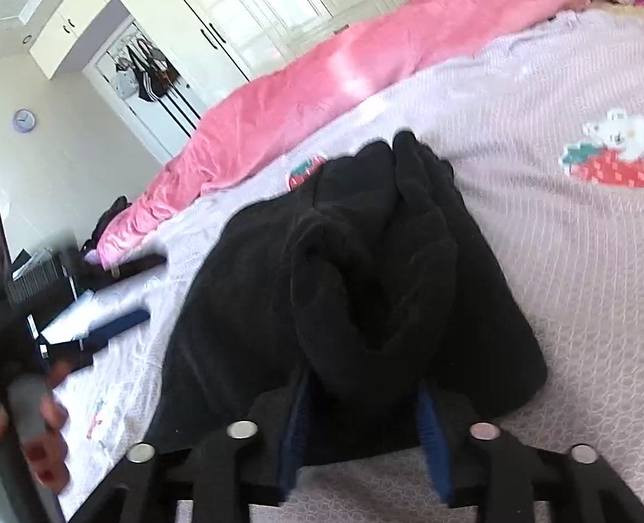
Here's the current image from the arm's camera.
Find the depth of the spot at column 419, row 496.

By my estimate, the spot at column 419, row 496 is 4.0 inches from the camera.

In the actual world, the spot at column 279, row 96 is how far from the spot at column 420, row 210?

The actual distance between the spot at column 279, row 96 and the spot at column 420, row 210 is close to 16.6 inches.

Which lies at the greater depth: the spot at column 99, row 153 or the spot at column 279, row 96?

Measured from the camera, the farther of the spot at column 99, row 153 and the spot at column 279, row 96 is the spot at column 99, row 153.

